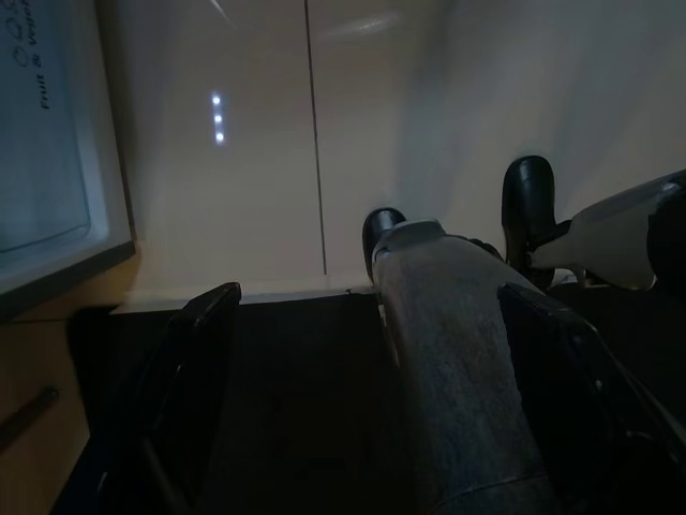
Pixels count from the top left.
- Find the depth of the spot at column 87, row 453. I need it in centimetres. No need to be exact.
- 6cm.
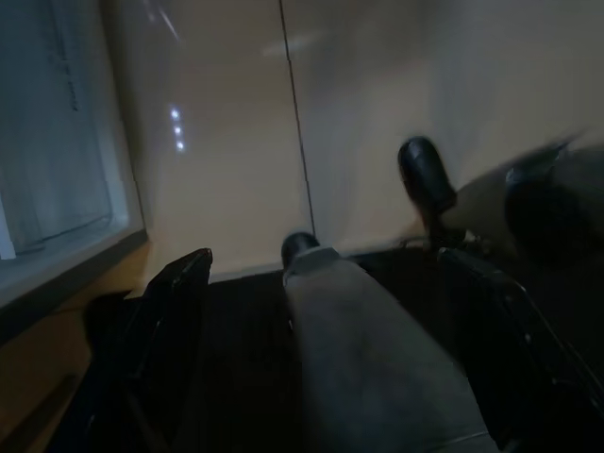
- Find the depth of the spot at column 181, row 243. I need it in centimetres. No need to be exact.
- 64cm.
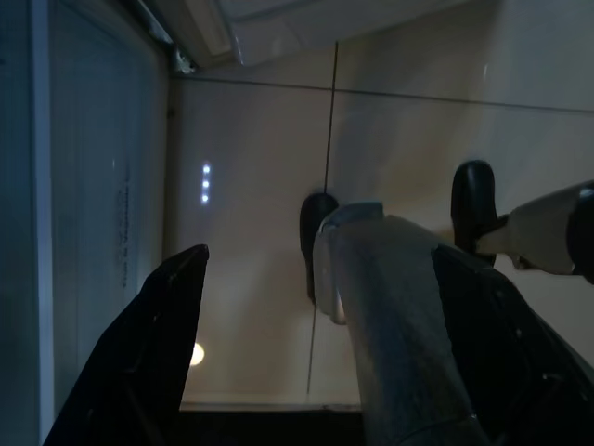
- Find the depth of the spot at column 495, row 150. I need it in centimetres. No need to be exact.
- 60cm.
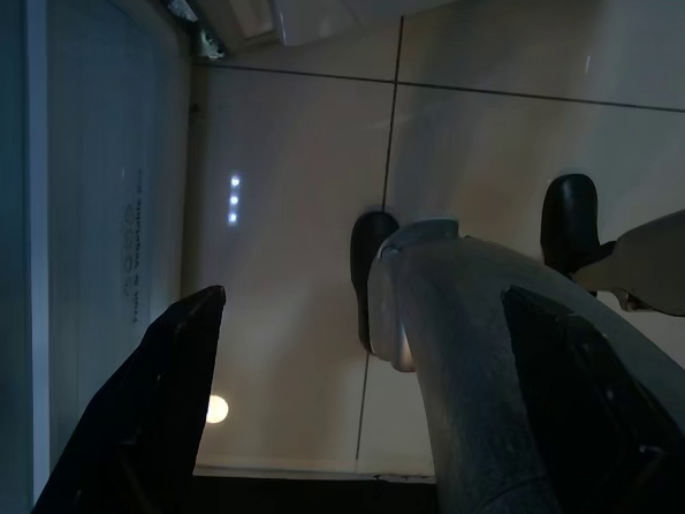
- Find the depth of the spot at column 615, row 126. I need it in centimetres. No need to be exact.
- 58cm.
